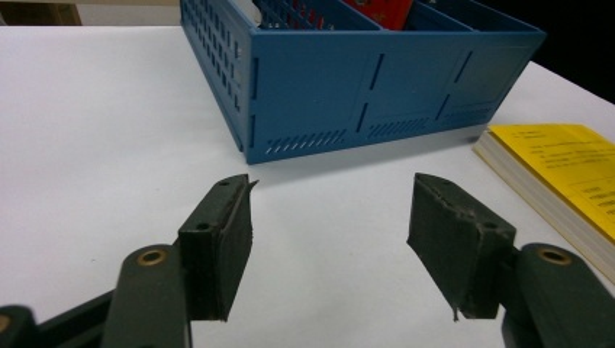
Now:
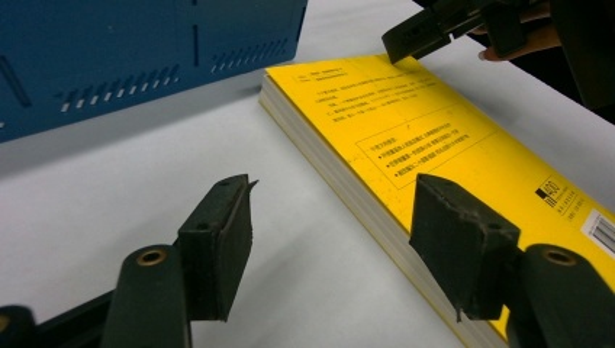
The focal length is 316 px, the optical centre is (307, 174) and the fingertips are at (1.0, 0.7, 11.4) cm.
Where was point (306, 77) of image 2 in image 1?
[517, 134]
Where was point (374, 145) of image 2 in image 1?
[584, 189]
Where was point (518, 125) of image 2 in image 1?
out of view
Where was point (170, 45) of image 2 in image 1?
[431, 105]
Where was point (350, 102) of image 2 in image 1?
[555, 156]
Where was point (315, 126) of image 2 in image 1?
[534, 169]
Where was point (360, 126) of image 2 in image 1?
[568, 174]
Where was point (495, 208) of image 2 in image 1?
out of view
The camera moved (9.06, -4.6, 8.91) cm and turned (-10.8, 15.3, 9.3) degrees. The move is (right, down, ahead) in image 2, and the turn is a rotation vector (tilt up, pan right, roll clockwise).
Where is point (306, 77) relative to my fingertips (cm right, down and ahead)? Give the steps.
Match in image 1: (517, 134)
Lens distortion: small
Without the rotation = (517, 134) rotated by (10.8, -15.3, -9.3) degrees = (406, 55)
Disparity in x = 406 - 306 = 100 px
Pixels from centre = 406 - 307 = 99 px
Depth = (focal length * move right - pixels from centre * move ahead) / disparity = (316 * 9.06 - 99 * 8.91) / 100 = (2862.96 - 882.09) / 100 = 1980.87 / 100 = 19.8 cm
Right of the camera = (x - centre x) * depth / focal length = (306 - 307) * 19.8 / 316 = -0.1 cm
Down from the camera = (y - centre y) * depth / focal length = (77 - 174) * 19.8 / 316 = -6.1 cm
From the fingertips = (right, down, depth) - fingertips = (-0.1, -6.1, 19.8) - (1.0, 0.7, 11.4) = (-1.1, -6.8, 8.4) cm
Between the fingers? no
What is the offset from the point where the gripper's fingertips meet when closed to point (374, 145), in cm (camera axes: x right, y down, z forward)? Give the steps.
Match in image 1: (584, 189)
Lens distortion: small
Without the rotation = (584, 189) rotated by (10.8, -15.3, -9.3) degrees = (459, 99)
Disparity in x = 459 - 374 = 85 px
Pixels from centre = 459 - 307 = 152 px
Depth = (focal length * move right - pixels from centre * move ahead) / disparity = (316 * 9.06 - 152 * 8.91) / 85 = (2862.96 - 1354.32) / 85 = 1508.64 / 85 = 17.7 cm
Right of the camera = (x - centre x) * depth / focal length = (374 - 307) * 17.7 / 316 = 3.8 cm
Down from the camera = (y - centre y) * depth / focal length = (145 - 174) * 17.7 / 316 = -1.6 cm
From the fingertips = (right, down, depth) - fingertips = (3.8, -1.6, 17.7) - (1.0, 0.7, 11.4) = (2.8, -2.3, 6.3) cm
Between the fingers? no
